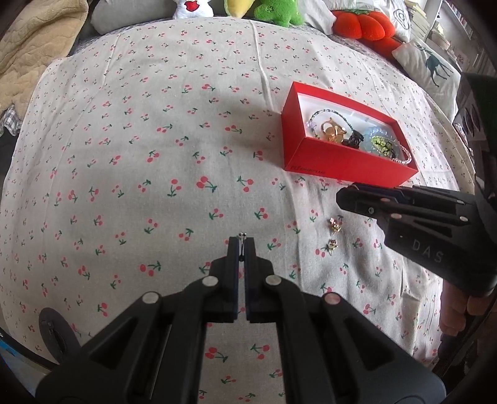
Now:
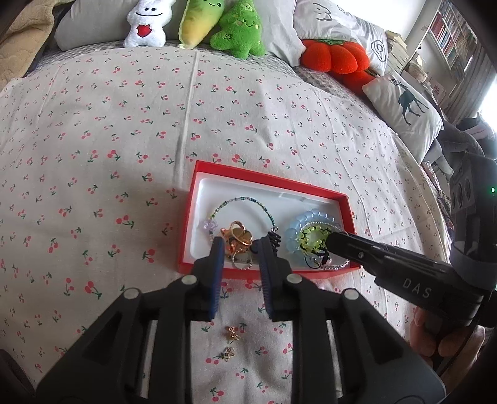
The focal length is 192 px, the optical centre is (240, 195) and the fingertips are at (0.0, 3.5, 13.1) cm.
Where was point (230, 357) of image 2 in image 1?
[334, 249]
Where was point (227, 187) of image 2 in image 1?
[316, 104]
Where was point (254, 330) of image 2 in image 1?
[350, 221]
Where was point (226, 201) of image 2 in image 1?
[318, 111]
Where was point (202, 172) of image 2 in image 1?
[297, 90]
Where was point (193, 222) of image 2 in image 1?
[302, 118]
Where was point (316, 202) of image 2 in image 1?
[376, 123]
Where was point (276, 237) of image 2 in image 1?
[360, 133]
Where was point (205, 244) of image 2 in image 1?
[311, 135]
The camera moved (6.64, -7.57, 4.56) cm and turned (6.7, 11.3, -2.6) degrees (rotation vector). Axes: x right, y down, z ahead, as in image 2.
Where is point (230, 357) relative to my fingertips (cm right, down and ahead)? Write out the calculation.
Same point in image 1: (334, 249)
Lens distortion: too large to triangulate
Depth ≈ 13.2 cm
Right of the camera ≈ -0.9 cm
Down from the camera ≈ 15.2 cm
From the fingertips = (right, down, depth) - fingertips = (-0.9, 15.2, 13.2) - (0.0, 3.5, 13.1) = (-0.9, 11.7, 0.1) cm
If I closed now, would that point be between the fingertips? no
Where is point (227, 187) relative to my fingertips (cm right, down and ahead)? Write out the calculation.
Same point in image 1: (316, 104)
Lens distortion: too large to triangulate
Depth ≈ 17.9 cm
Right of the camera = (x - centre x) × depth / focal length = (227 - 240) × 17.9 / 192 = -1.2 cm
Down from the camera = (y - centre y) × depth / focal length = (187 - 195) × 17.9 / 192 = -0.7 cm
From the fingertips = (right, down, depth) - fingertips = (-1.2, -0.7, 17.9) - (0.0, 3.5, 13.1) = (-1.2, -4.2, 4.8) cm
If I closed now, would that point be between the fingertips? no
